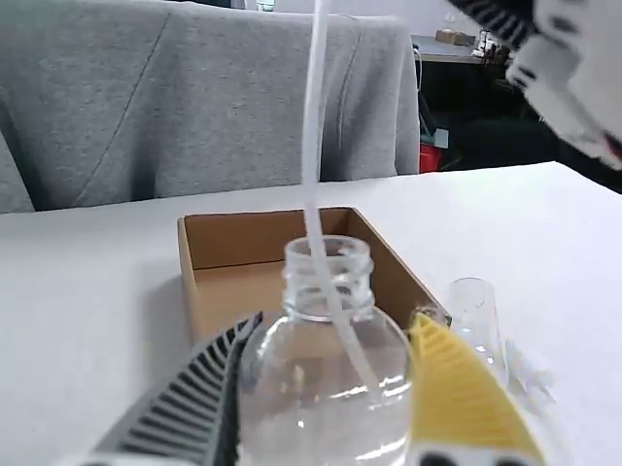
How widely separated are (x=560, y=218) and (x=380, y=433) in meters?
0.539

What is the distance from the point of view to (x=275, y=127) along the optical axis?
1.697 feet

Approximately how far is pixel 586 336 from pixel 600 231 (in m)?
0.213

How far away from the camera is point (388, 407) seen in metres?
0.099

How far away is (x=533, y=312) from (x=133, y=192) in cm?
43.6

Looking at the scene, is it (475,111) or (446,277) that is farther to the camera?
(475,111)

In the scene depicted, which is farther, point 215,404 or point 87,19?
point 87,19

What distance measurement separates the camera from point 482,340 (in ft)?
1.184

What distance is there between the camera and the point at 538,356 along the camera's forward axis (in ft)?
1.131

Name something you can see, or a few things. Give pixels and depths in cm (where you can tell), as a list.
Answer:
- dip tube [313, 136]
- cardboard box [209, 254]: 40.2 cm
- clear bottle [326, 398]

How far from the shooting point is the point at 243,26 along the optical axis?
443mm

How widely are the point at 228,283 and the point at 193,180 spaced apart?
0.179 m

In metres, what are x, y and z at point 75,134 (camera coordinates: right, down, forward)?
(-0.240, -0.100, 0.447)

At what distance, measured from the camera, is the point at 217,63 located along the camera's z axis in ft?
1.473

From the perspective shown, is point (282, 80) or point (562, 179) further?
point (562, 179)

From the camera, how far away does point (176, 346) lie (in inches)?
12.84

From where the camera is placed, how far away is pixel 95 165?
0.472 m

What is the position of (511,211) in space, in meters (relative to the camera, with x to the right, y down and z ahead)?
(0.252, -0.028, 0.556)
